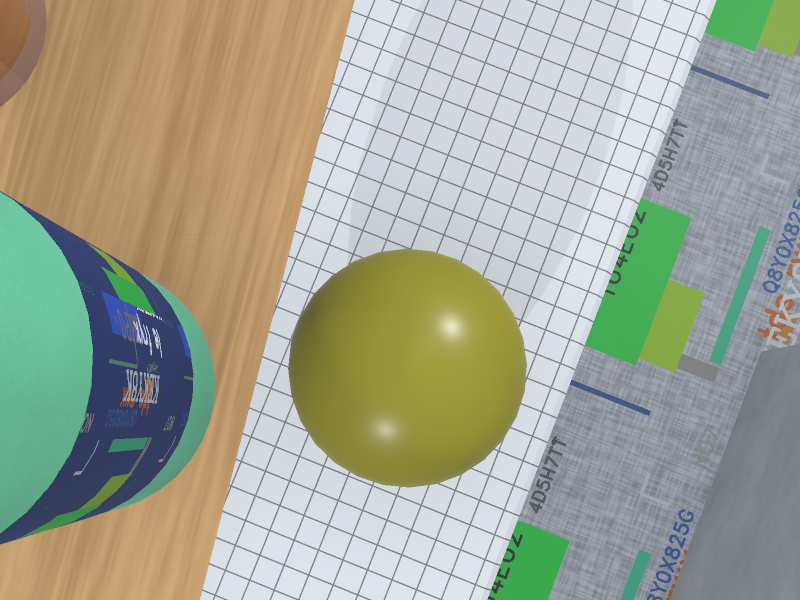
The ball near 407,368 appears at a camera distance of 0.311 m.
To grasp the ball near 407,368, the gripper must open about 0.064 m.
